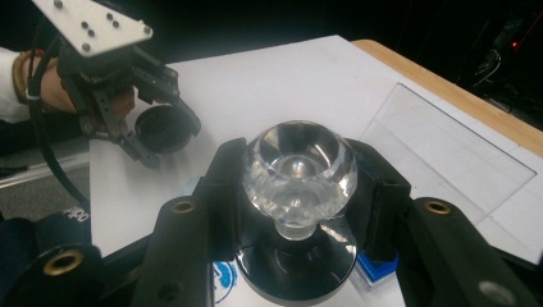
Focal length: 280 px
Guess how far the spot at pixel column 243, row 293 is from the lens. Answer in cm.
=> 21.7
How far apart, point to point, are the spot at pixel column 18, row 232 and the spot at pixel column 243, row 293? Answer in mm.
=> 253
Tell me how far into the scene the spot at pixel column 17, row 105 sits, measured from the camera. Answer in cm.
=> 31.3
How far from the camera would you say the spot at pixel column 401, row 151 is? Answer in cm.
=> 28.7
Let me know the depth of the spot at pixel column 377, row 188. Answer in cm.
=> 7.5
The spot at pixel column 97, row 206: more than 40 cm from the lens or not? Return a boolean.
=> false
